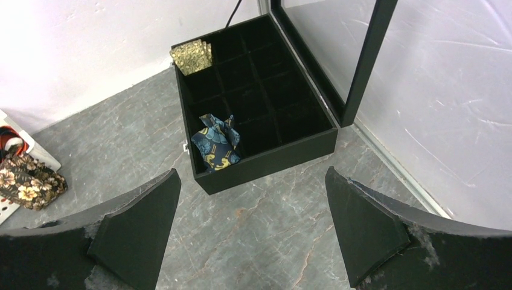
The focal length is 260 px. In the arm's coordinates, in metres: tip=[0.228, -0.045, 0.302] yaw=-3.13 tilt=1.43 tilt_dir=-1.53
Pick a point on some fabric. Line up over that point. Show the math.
Fabric: pixel (215, 140)
Where the gripper would land: (289, 255)
Offset right in the picture: about -0.093 m
Offset up in the picture: about 0.150 m
Picture right, in the arm's axes = (cos(yaw), sin(yaw)) = (cos(-3.13), sin(-3.13)) = (-1.000, -0.012)
Picture up, in the arm's axes = (-sin(yaw), cos(yaw)) = (0.012, -1.000)
Move = offset right * picture right + offset up * picture up = -0.093 * (-1.000, -0.012) + 0.150 * (0.012, -1.000) = (0.095, -0.149) m
Goal = tip + move = (0.228, -0.045) + (0.095, -0.149) = (0.323, -0.194) m
Length of the move = sqrt(0.095^2 + (-0.149)^2) = 0.177 m
Lined up before moving (within 0.02 m)? 0.177 >= 0.02, so no
